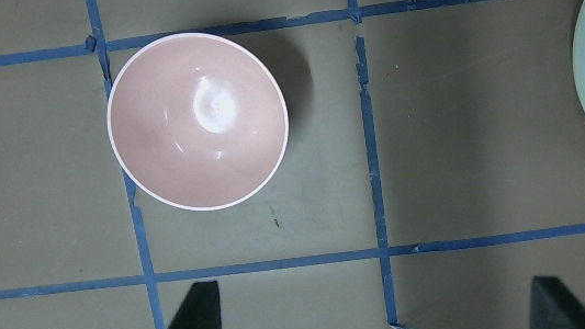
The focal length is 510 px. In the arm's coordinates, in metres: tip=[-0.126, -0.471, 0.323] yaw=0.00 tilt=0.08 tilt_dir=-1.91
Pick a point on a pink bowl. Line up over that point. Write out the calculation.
Pink bowl: pixel (199, 113)
Spot straight below the gripper: (354, 109)
Error right in the picture ≈ -0.145 m
Error up in the picture ≈ -0.001 m
Picture right, in the arm's axes = (cos(yaw), sin(yaw)) = (cos(0.00), sin(0.00)) = (1.000, 0.000)
Picture up, in the arm's axes = (-sin(yaw), cos(yaw)) = (0.000, 1.000)
Move = error right × picture right + error up × picture up = -0.145 × (1.000, 0.000) + (-0.001) × (0.000, 1.000) = (-0.145, -0.001) m
Target = tip + move = (-0.126, -0.471) + (-0.145, -0.001) = (-0.271, -0.472) m
Length of the move = √((-0.145)² + (-0.001)²) = 0.145 m
Lined up to begin with (within 0.02 m)? 0.145 ≥ 0.02, so no
